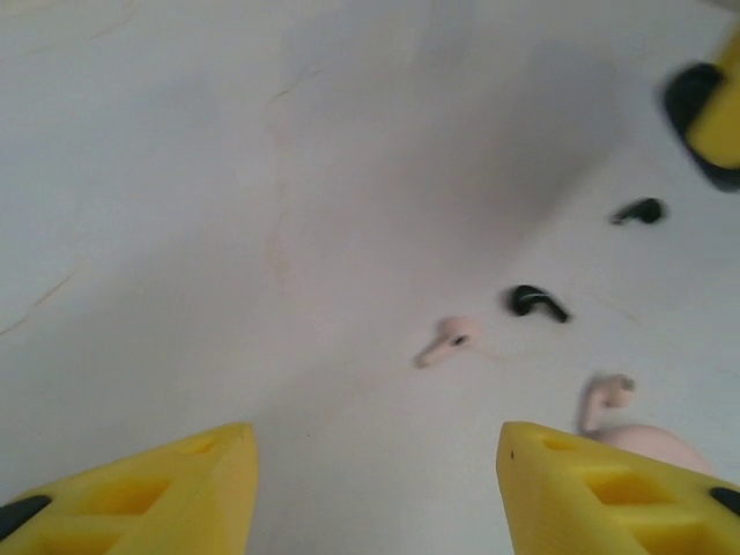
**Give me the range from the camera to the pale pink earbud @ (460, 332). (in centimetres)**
around 21.5 cm

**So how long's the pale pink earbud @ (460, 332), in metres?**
around 0.032 m

